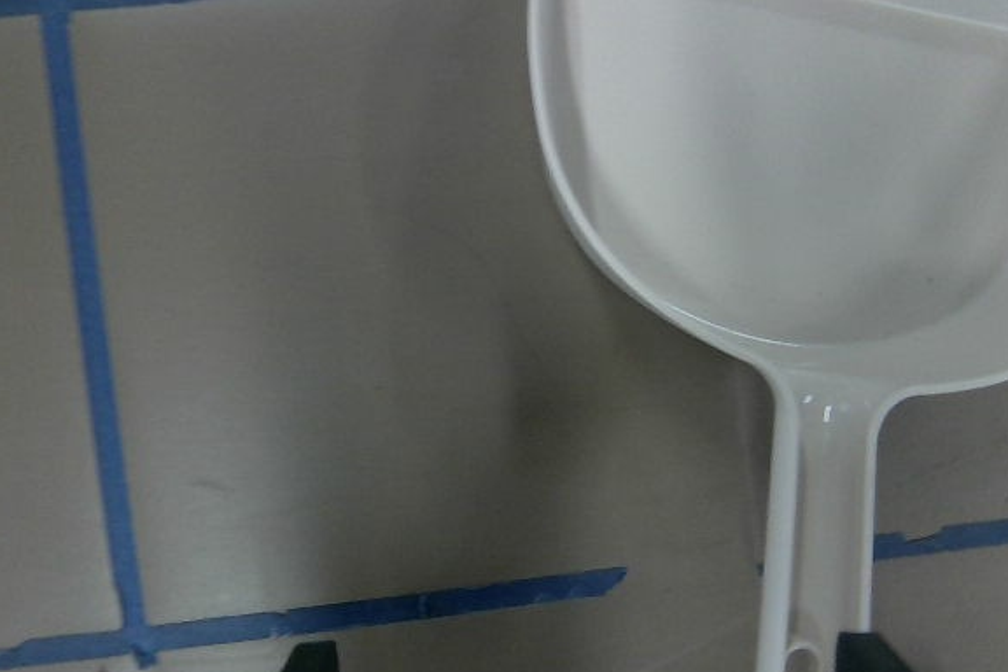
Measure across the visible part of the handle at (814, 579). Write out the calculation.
True span ≈ 3.3 cm
Endpoints: (764, 576), (870, 583)
Apparent span = √((870 - 764)² + (583 - 576)²) = 106 px
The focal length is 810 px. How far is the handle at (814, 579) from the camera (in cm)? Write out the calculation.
Distance from the camera = focal length · true span / apparent span = 810 · 3.3 / 106 = 25.2 cm
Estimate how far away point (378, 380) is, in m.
0.308
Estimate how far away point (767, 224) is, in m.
0.316
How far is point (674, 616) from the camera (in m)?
0.316
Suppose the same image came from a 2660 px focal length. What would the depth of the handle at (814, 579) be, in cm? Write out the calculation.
Distance from the camera = focal length · true span / apparent span = 2660 · 3.3 / 106 = 82.8 cm
